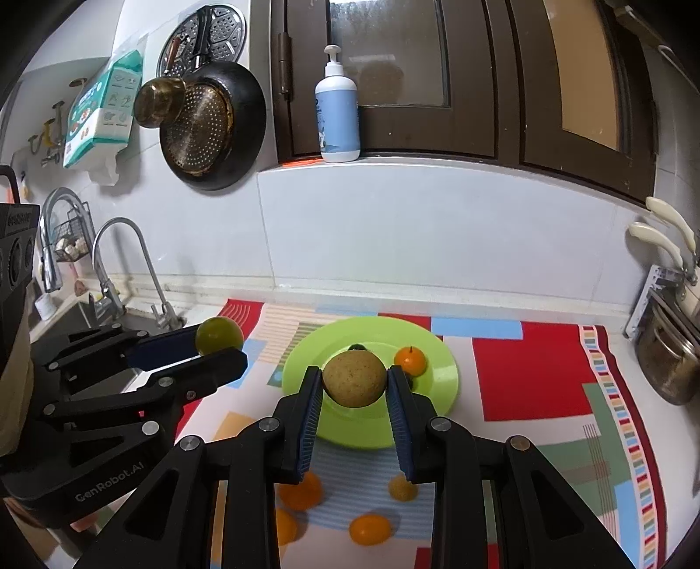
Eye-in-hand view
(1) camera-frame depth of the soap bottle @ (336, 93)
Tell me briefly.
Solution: It's about 28.7 cm away.
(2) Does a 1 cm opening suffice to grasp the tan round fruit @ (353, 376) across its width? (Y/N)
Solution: N
